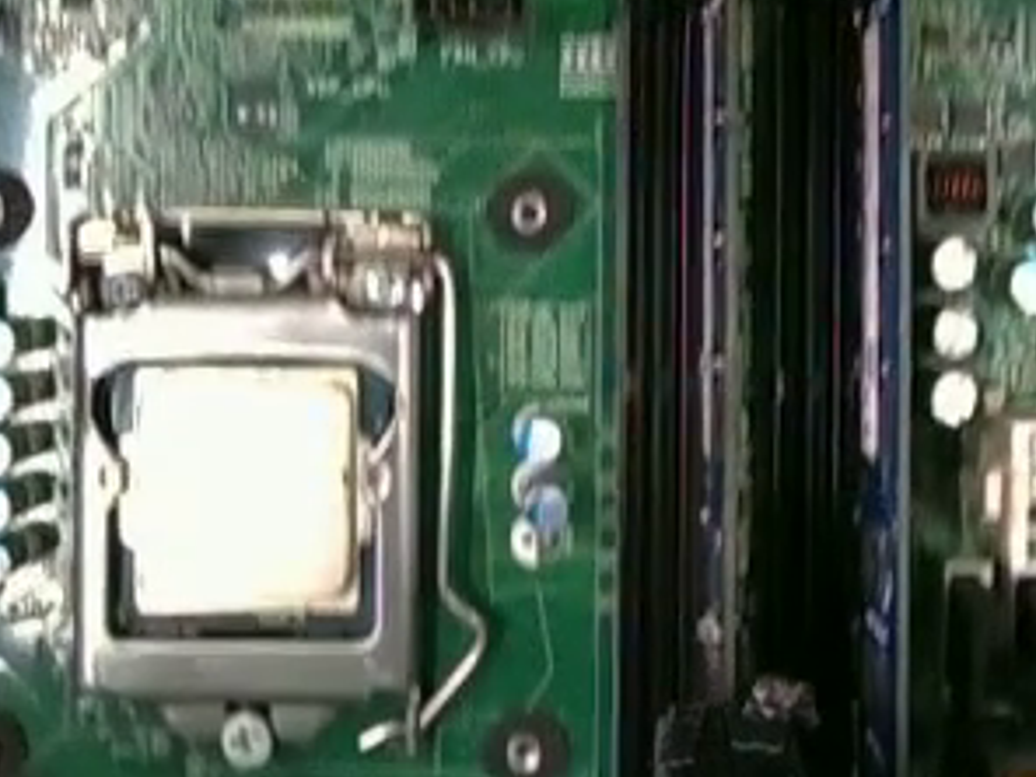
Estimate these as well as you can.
Tell me the width of the CPU socket at (243,551) in the real world. [mm] Just the number.
46
How far into the scene is the motherboard at (197,365), counting from the camera? [mm] Just the number.
189
What is the Euclidean distance between the motherboard at (197,365) and the CPU socket at (243,551)? [mm] Just the number.
26
In the real world, how long is the CPU socket at (243,551)? [mm] Just the number.
66
